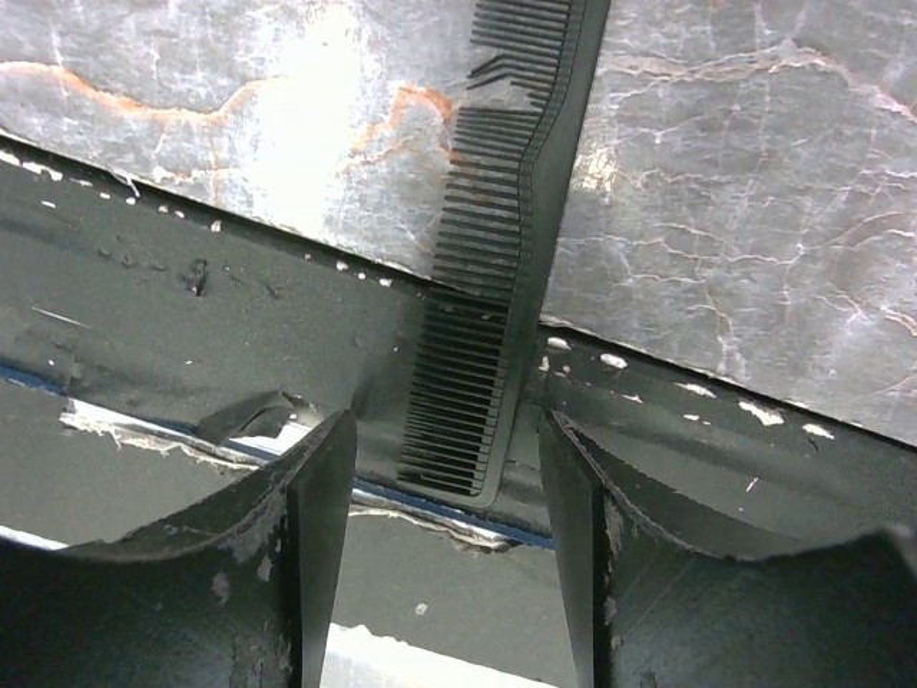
Operator: How far are the gripper fingertips from the black straight comb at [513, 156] (metres)? Round it.
Robot: 0.07
